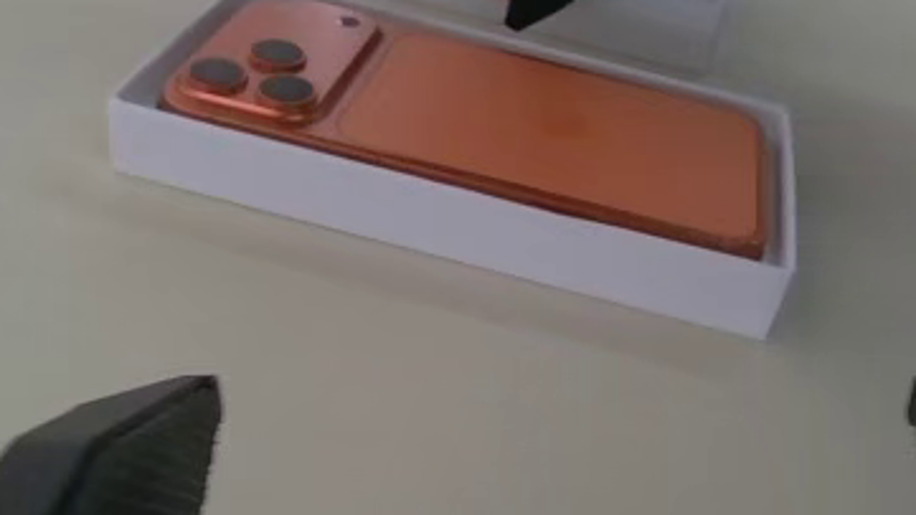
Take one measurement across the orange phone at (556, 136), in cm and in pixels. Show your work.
Physical size ≈ 15.8 cm
Opposite edges: (202, 45), (770, 191)
Size in pixels = √((770 - 202)² + (191 - 45)²) = 586 px
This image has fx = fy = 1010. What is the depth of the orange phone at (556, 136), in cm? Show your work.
Depth = focal length × physical size / size in pixels = 1010 × 15.8 / 586 = 27.2 cm
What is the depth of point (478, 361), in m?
0.227
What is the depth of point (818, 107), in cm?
35.6
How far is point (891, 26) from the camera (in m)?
0.433
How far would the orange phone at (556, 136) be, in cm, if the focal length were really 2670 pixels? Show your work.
Depth = focal length × physical size / size in pixels = 2670 × 15.8 / 586 = 72.0 cm
